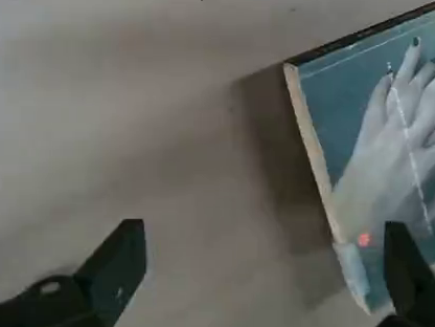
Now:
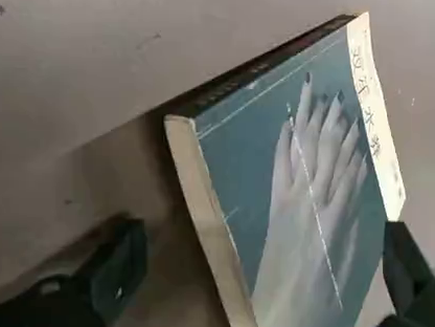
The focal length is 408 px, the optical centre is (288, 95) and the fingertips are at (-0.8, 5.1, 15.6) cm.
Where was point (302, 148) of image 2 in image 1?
[401, 98]
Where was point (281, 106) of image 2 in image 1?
[382, 63]
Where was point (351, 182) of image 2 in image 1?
out of view
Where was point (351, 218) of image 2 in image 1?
out of view
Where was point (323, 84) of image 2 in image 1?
out of view
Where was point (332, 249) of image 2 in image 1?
[426, 184]
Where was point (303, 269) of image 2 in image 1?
[387, 192]
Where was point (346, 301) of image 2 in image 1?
out of view
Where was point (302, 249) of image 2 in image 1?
[388, 176]
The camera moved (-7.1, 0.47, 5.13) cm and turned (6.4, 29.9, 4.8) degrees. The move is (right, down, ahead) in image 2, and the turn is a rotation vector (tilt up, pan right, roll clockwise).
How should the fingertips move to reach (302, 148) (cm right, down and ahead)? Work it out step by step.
Same point in image 1: (401, 98)
Lens distortion: small
Corrected for the turn = (401, 98) rotated by (-6.4, -29.9, -4.8) degrees = (185, 144)
Disparity in x = 185 − 302 = -117 px
Pixels from centre = 185 − 288 = -103 px
Depth = (focal length × move right − pixels from centre × move ahead) ÷ disparity = (408 × (-7.1) − (-103) × 5.13) ÷ (-117) = (-2896.8 − (-528.39)) ÷ (-117) = -2368.41 ÷ (-117) = 20.2 cm
Right of the camera = (x − centre x) × depth ÷ focal length = (302 − 288) × 20.2 ÷ 408 = 0.7 cm
Down from the camera = (y − centre y) × depth ÷ focal length = (148 − 95) × 20.2 ÷ 408 = 2.6 cm
From the fingertips = (right, down, depth) − fingertips = (0.7, 2.6, 20.2) − (-0.8, 5.1, 15.6) = (1.5, -2.5, 4.6) cm
Between the fingers? no
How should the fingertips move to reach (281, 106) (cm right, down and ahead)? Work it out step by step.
Same point in image 1: (382, 63)
Lens distortion: small
Corrected for the turn = (382, 63) rotated by (-6.4, -29.9, -4.8) degrees = (163, 111)
Disparity in x = 163 − 281 = -118 px
Pixels from centre = 163 − 288 = -125 px
Depth = (focal length × move right − pixels from centre × move ahead) ÷ disparity = (408 × (-7.1) − (-125) × 5.13) ÷ (-118) = (-2896.8 − (-641.25)) ÷ (-118) = -2255.55 ÷ (-118) = 19.1 cm
Right of the camera = (x − centre x) × depth ÷ focal length = (281 − 288) × 19.1 ÷ 408 = -0.3 cm
Down from the camera = (y − centre y) × depth ÷ focal length = (106 − 95) × 19.1 ÷ 408 = 0.5 cm
From the fingertips = (right, down, depth) − fingertips = (-0.3, 0.5, 19.1) − (-0.8, 5.1, 15.6) = (0.5, -4.6, 3.5) cm
Between the fingers? no
